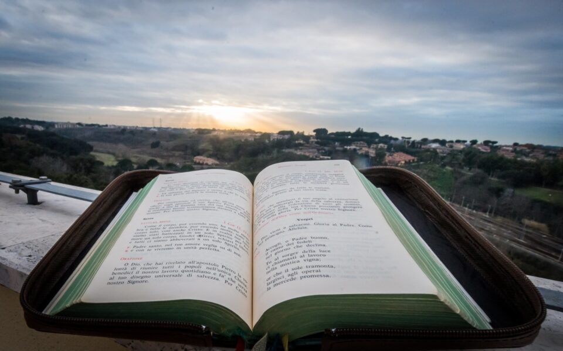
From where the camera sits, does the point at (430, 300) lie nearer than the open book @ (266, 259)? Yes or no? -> yes
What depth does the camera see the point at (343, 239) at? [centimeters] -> 23
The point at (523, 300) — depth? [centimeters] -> 22
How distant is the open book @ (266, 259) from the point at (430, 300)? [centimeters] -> 9
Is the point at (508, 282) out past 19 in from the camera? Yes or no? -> no
